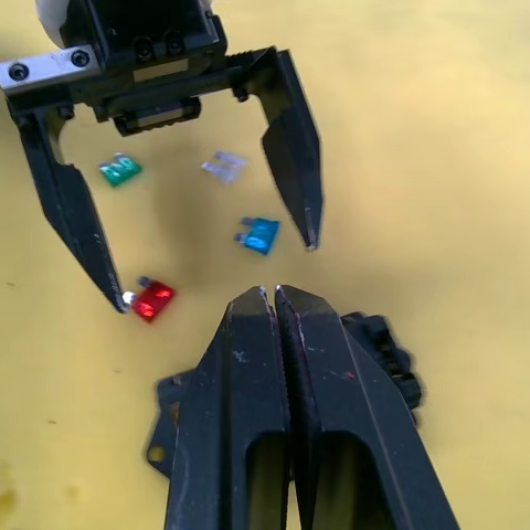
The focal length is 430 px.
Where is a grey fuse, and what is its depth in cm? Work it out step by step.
Position in the image: (223, 167)
Edges: (213, 157), (240, 175)
Span in pixels = sqrt((240 - 213)**2 + (175 - 157)**2) = 32 px
Physical span ~ 1.9 cm
Distance = focal length * physical span / span in pixels = 430 * 1.9 / 32 = 25.5 cm
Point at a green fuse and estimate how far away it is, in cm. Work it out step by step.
Position in the image: (118, 169)
Edges: (105, 178), (134, 160)
Span in pixels = sqrt((134 - 105)**2 + (178 - 160)**2) = 34 px
Physical span ~ 1.9 cm
Distance = focal length * physical span / span in pixels = 430 * 1.9 / 34 = 24.0 cm
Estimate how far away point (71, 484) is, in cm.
15.9
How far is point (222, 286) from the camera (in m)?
0.202
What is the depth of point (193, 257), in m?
0.209
